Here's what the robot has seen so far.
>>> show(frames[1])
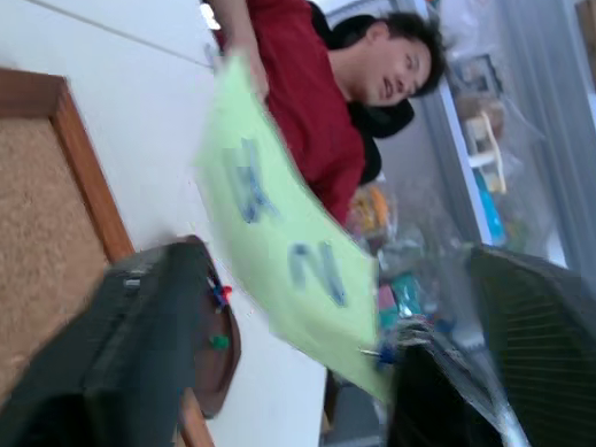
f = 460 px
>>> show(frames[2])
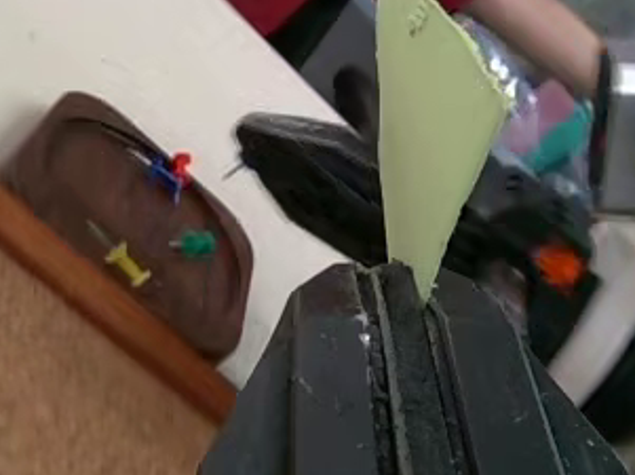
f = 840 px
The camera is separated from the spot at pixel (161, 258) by 27.1 cm.
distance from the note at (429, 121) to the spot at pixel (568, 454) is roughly 4.3 cm
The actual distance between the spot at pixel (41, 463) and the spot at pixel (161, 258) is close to 10.0 cm.
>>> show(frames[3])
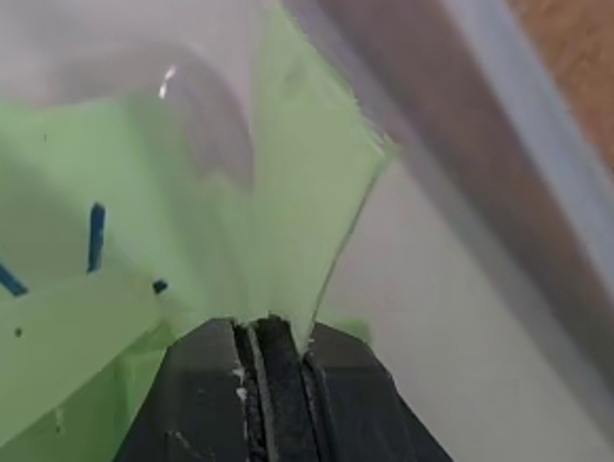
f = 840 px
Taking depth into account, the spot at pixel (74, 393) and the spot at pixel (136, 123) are 5.6 cm apart.
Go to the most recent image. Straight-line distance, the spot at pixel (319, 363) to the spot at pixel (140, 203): 7.4 cm.
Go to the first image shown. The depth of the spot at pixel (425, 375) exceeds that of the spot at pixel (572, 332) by 3.9 cm.
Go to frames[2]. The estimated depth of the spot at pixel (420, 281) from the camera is 8.7 cm.
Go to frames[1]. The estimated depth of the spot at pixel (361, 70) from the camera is 92.1 cm.
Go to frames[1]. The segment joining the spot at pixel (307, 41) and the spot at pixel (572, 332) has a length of 89.6 cm.
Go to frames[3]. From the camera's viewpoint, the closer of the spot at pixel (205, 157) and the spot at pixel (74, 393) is the spot at pixel (74, 393).
